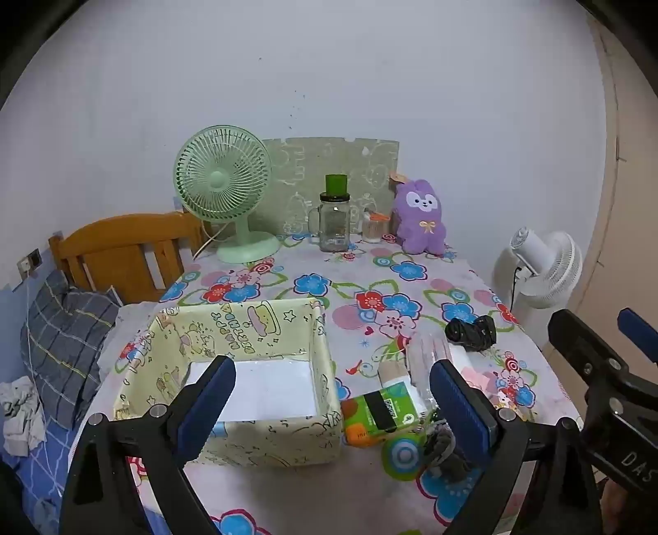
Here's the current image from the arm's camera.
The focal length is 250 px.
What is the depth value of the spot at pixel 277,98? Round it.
Roughly 53 centimetres
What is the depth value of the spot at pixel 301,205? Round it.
Roughly 70 centimetres
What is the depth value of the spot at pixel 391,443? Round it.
Roughly 23 centimetres
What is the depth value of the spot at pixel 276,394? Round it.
Roughly 27 centimetres
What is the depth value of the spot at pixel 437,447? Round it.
Roughly 19 centimetres
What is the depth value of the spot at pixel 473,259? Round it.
Roughly 81 centimetres
